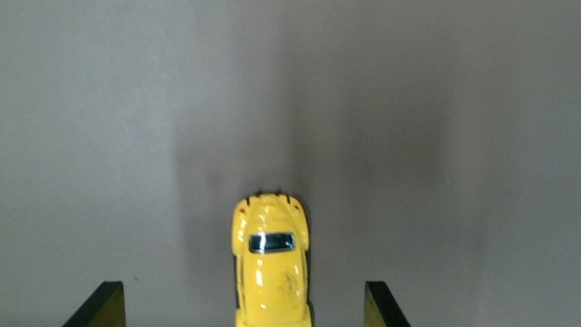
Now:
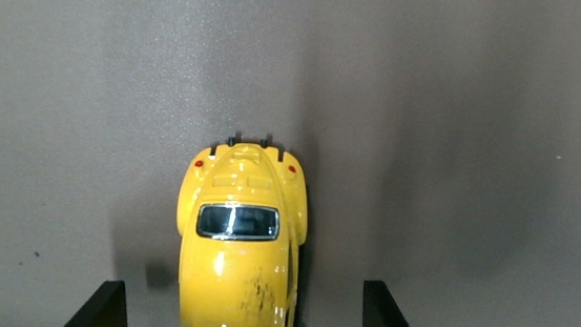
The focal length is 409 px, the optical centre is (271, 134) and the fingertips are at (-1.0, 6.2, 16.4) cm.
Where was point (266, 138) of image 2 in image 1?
[277, 189]
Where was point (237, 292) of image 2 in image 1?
[275, 282]
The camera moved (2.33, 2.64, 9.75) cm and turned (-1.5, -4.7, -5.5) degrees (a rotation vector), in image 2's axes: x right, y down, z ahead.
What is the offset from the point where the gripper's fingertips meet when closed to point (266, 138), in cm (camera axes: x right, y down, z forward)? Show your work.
In image 1: (277, 189)
Lens distortion: small
Corrected for the turn = (277, 189) rotated by (1.5, 4.7, 5.5) degrees = (306, 180)
Disparity in y = 180 - 138 = 42 px
Pixels from centre = 180 - 134 = 46 px
Depth = (focal length * move down - pixels from centre * move ahead) / disparity = (409 * 2.64 - 46 * 9.75) / 42 = (1079.76 - 448.5) / 42 = 631.26 / 42 = 15.0 cm
Right of the camera = (x - centre x) * depth / focal length = (266 - 271) * 15.0 / 409 = -0.2 cm
Down from the camera = (y - centre y) * depth / focal length = (138 - 134) * 15.0 / 409 = 0.1 cm
From the fingertips = (right, down, depth) - fingertips = (-0.2, 0.1, 15.0) - (-1.0, 6.2, 16.4) = (0.8, -6.1, -1.4) cm
Between the fingers? no
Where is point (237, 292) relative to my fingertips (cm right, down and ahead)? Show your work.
In image 1: (275, 282)
Lens distortion: small
Corrected for the turn = (275, 282) rotated by (1.5, 4.7, 5.5) degrees = (295, 272)
Disparity in x = 295 - 237 = 58 px
Pixels from centre = 295 - 271 = 24 px
Depth = (focal length * move right - pixels from centre * move ahead) / disparity = (409 * 2.33 - 24 * 9.75) / 58 = (952.97 - 234) / 58 = 718.97 / 58 = 12.4 cm
Right of the camera = (x - centre x) * depth / focal length = (237 - 271) * 12.4 / 409 = -1.0 cm
Down from the camera = (y - centre y) * depth / focal length = (292 - 134) * 12.4 / 409 = 4.8 cm
From the fingertips = (right, down, depth) - fingertips = (-1.0, 4.8, 12.4) - (-1.0, 6.2, 16.4) = (0.0, -1.4, -4.0) cm
Between the fingers? maybe
